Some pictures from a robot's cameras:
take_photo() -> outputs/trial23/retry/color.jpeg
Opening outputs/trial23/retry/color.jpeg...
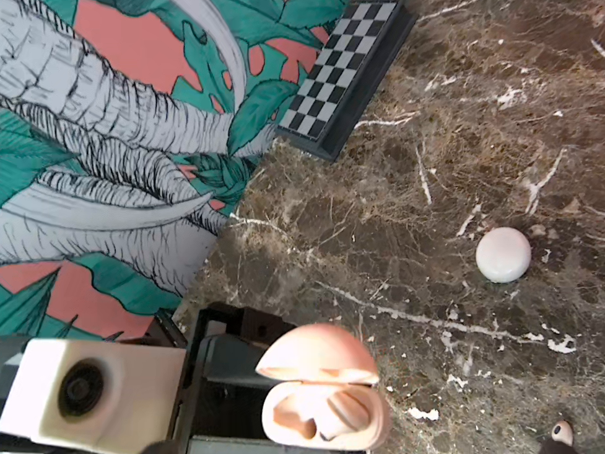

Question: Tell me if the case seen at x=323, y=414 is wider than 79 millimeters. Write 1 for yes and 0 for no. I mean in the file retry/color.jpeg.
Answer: 0

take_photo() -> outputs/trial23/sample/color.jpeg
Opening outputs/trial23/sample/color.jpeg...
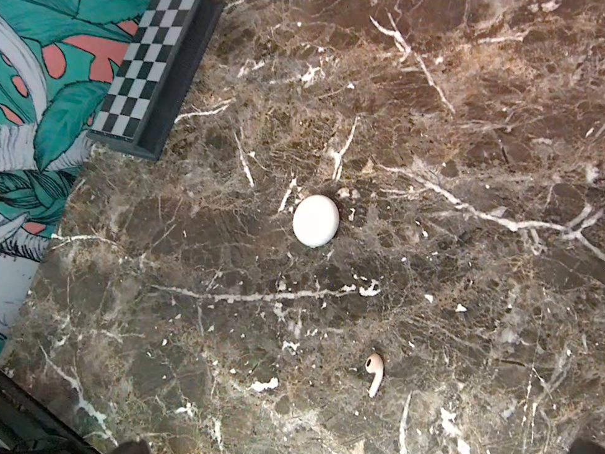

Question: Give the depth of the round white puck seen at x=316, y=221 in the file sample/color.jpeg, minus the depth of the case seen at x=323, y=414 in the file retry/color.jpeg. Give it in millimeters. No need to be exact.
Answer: 262 millimeters

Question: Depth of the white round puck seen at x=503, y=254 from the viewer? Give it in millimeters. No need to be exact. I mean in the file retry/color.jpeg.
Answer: 384 millimeters

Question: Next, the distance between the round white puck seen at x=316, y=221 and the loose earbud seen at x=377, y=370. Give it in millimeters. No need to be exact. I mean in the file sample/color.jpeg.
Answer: 145 millimeters

